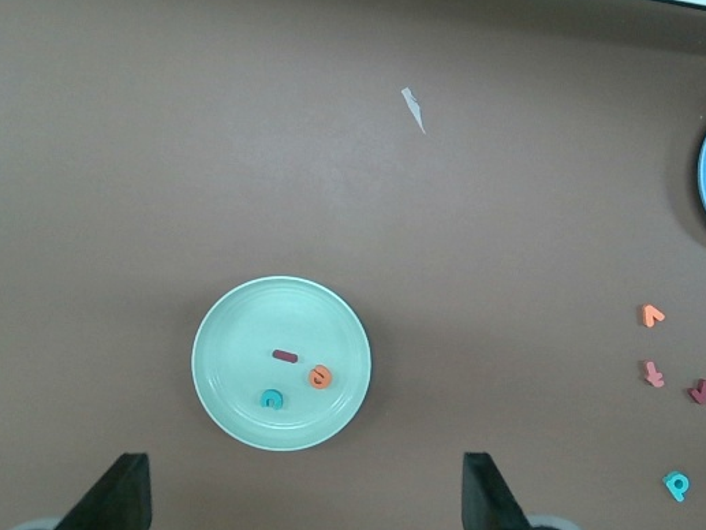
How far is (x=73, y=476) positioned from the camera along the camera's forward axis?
0.607 meters

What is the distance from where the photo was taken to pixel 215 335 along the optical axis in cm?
59.1

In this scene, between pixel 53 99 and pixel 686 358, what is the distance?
0.780 m

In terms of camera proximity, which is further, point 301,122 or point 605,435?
point 605,435

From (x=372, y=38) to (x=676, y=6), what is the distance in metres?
0.340

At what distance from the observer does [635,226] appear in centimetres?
61.0

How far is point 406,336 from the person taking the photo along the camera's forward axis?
2.001 feet

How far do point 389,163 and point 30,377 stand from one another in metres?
0.479

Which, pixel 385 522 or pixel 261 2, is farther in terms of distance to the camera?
pixel 385 522

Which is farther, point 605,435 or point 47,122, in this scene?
point 605,435

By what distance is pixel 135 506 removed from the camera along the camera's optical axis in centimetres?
13.9

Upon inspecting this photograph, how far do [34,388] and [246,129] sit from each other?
385 millimetres

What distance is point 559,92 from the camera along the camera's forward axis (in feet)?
1.948

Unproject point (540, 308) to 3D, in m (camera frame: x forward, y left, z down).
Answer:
(0.613, -0.215, 0.050)

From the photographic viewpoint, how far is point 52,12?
56.6cm

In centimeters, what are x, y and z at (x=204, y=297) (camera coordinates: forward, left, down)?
(59.8, 17.0, 3.7)

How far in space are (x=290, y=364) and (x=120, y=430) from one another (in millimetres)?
214

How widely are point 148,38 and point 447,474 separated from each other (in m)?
0.601

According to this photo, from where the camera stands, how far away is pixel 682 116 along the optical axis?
601 millimetres

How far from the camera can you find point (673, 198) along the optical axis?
609 millimetres

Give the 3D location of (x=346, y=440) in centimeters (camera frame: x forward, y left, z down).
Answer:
(61.6, 0.8, 20.5)
